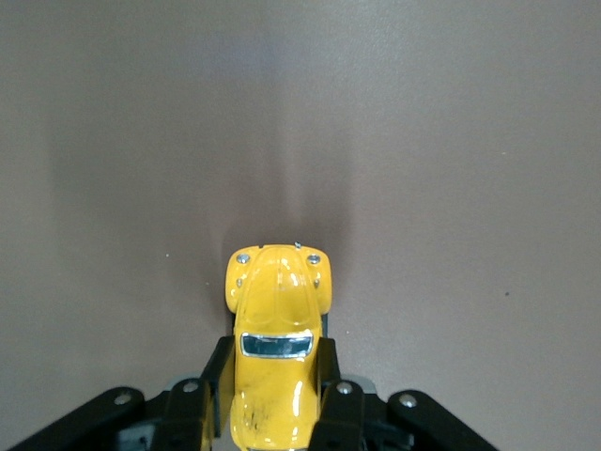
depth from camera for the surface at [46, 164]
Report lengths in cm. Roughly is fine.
17 cm.
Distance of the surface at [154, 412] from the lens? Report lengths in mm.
About 112 mm.
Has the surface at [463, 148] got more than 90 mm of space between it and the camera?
Yep
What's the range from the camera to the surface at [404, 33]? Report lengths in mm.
The surface at [404, 33] sits about 165 mm away.
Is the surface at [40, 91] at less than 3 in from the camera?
Nope
